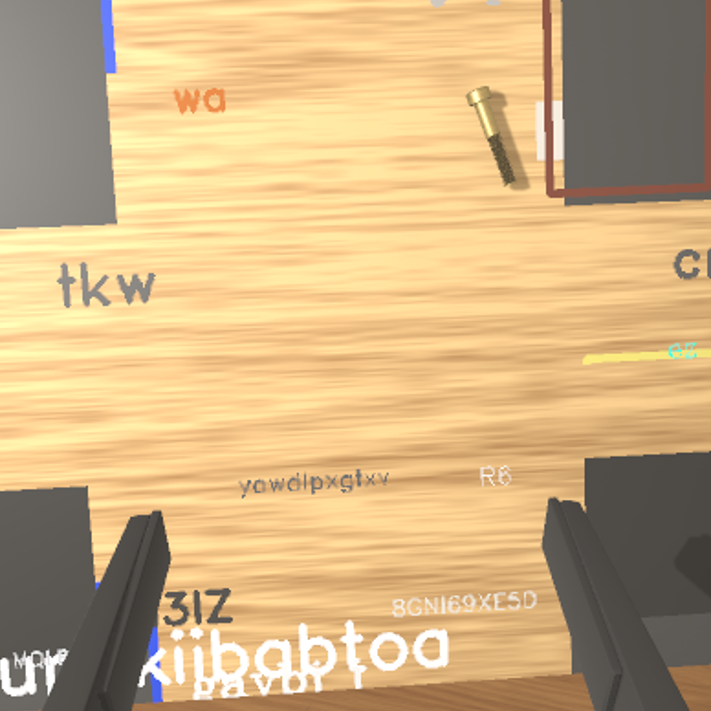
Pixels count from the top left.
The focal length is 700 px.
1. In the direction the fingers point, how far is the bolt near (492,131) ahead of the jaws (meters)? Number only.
0.142
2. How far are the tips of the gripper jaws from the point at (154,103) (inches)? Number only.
6.5
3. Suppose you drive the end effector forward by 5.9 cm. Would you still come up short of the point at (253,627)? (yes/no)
yes
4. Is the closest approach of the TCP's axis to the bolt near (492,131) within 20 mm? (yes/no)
no
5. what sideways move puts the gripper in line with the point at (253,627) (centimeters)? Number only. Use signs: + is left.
3.4
